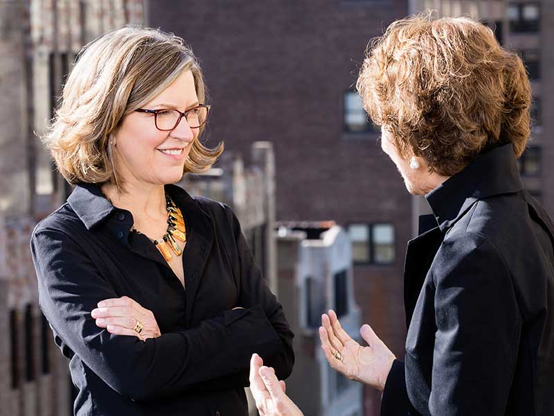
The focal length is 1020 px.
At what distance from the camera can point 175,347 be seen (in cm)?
333

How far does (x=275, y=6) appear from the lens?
37.9 m

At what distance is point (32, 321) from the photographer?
16203mm

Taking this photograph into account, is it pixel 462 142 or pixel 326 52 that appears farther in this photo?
pixel 326 52

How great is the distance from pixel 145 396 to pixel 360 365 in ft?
2.40

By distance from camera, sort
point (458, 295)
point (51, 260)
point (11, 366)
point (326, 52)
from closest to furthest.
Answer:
1. point (458, 295)
2. point (51, 260)
3. point (11, 366)
4. point (326, 52)

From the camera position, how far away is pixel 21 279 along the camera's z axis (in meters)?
15.5

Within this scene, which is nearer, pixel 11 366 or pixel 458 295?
pixel 458 295

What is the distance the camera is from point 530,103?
3154 millimetres

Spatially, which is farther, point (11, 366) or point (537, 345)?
point (11, 366)

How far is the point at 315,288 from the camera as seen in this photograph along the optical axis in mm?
33219

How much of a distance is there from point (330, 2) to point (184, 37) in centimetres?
570

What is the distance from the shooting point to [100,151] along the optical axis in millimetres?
3531

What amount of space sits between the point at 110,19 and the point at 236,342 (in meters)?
15.9

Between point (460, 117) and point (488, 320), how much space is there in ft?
1.93

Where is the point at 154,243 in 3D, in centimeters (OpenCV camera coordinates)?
(-43, 12, 361)

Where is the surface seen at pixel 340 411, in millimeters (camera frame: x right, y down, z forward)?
(2085, 6687, 33688)

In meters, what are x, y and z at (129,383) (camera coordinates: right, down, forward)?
(-0.47, 0.56, 3.25)

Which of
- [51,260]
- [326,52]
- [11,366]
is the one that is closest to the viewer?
[51,260]

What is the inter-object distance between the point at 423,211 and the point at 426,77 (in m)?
13.6

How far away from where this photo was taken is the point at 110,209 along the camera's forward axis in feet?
11.5

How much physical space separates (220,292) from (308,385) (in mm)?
28148

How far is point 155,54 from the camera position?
11.3 feet
